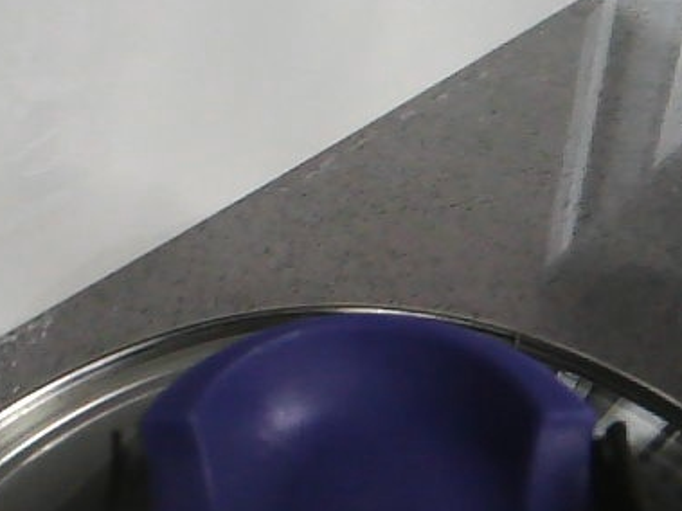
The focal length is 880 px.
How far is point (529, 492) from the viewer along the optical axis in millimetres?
104

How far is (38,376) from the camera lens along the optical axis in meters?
0.381

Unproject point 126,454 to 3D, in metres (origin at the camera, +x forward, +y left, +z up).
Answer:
(0.109, 0.026, -0.024)

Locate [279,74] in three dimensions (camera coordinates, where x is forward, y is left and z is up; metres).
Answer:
(0.444, 0.030, 0.090)

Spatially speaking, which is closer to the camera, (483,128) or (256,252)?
(256,252)

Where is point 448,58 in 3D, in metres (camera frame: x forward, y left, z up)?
(0.564, -0.069, 0.126)

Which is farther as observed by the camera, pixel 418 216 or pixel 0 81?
pixel 418 216

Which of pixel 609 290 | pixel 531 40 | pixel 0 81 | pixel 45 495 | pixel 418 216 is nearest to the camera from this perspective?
pixel 45 495

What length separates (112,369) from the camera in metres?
0.213

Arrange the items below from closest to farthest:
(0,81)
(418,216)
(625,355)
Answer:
(0,81)
(625,355)
(418,216)

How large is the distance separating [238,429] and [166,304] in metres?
0.314

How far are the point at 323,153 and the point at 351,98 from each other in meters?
0.036

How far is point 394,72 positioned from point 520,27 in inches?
5.83

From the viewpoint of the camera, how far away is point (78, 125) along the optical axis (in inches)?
14.66

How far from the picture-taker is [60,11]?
34.2 centimetres

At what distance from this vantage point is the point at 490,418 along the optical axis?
11.2 cm

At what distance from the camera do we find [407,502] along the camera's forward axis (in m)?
0.107

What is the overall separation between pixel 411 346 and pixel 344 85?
1.273ft

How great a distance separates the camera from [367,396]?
11.6 cm

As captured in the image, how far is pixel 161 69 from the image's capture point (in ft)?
1.274

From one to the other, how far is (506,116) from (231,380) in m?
0.469

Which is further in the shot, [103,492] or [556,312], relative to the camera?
[556,312]
